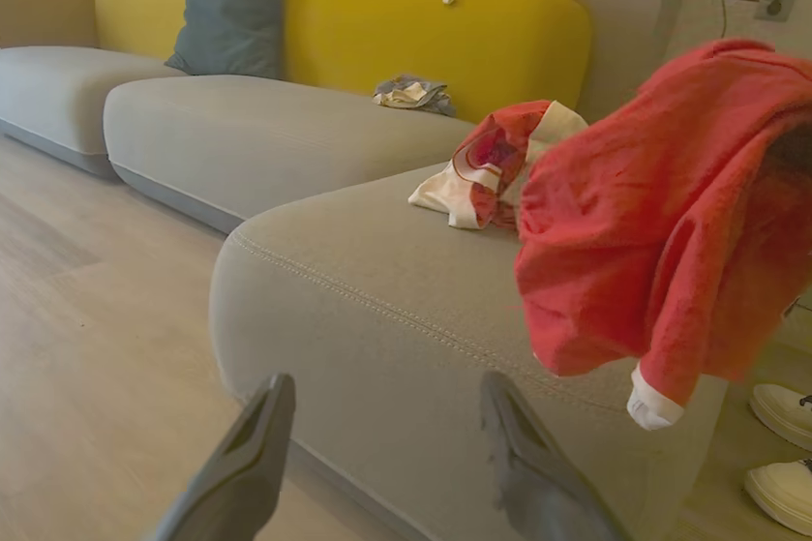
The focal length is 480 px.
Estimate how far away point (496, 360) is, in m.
0.389
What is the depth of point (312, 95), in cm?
126.4
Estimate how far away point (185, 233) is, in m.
1.332
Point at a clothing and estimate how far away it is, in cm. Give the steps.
Position in the image: (474, 188)
Edges: (451, 226), (543, 101)
Span in the image = sqrt((543 - 451)^2 + (226 - 101)^2) = 155 px
Real span: about 15.1 cm
Distance from the camera = focal length * real span / span in the image = 480 * 15.1 / 155 = 46.8 cm
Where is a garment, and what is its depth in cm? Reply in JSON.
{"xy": [680, 234], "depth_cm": 18.9}
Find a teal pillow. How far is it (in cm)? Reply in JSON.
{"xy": [229, 41], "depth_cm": 156.4}
